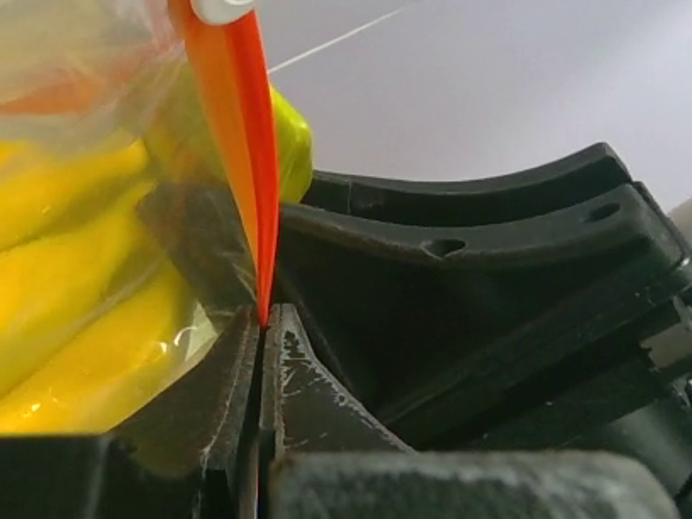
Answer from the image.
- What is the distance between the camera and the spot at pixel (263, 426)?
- Approx. 8.3 cm
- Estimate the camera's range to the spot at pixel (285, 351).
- Approx. 11.2 cm
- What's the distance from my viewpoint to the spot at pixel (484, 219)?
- Approx. 17.8 cm
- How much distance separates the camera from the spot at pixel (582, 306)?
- Approx. 13.6 cm
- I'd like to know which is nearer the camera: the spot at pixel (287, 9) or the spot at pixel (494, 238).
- The spot at pixel (494, 238)
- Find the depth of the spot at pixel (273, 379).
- Approx. 9.9 cm
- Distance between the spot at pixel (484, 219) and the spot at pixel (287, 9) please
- Approx. 79.2 cm
